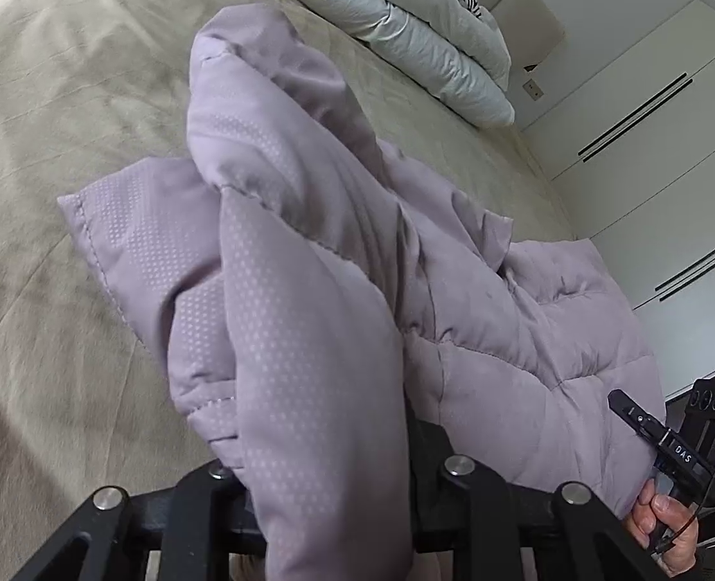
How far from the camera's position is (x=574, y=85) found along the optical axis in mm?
2007

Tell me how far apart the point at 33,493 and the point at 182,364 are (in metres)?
0.13

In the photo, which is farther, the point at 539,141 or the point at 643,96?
the point at 539,141

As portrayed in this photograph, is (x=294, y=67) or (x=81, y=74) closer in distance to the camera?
(x=294, y=67)

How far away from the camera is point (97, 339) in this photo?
6.60 inches

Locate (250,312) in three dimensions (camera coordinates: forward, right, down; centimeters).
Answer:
(7.4, -2.1, 0.4)

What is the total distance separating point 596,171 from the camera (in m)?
1.90

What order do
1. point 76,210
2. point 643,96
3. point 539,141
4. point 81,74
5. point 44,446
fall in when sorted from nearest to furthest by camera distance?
1. point 76,210
2. point 44,446
3. point 81,74
4. point 643,96
5. point 539,141

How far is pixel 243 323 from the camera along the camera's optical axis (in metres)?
0.07

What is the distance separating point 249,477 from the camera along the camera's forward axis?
0.06 meters

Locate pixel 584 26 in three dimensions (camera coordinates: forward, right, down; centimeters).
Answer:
(159.6, 134.9, -151.7)

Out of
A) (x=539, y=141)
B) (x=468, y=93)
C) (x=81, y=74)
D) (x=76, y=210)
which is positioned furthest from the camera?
(x=539, y=141)

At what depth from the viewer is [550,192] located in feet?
4.35

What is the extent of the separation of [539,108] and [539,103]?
0.04 meters

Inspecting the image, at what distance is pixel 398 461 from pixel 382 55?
3.123ft

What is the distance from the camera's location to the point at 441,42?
32.14 inches

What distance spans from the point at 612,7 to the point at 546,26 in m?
0.54

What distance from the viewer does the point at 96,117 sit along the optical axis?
0.22 m

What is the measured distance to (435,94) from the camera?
3.011 feet

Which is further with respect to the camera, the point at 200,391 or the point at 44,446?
the point at 44,446

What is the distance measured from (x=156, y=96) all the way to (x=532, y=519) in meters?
0.36

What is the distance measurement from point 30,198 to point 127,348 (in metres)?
0.11

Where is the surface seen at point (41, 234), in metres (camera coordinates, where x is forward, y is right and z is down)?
(0.165, -0.176, -0.031)
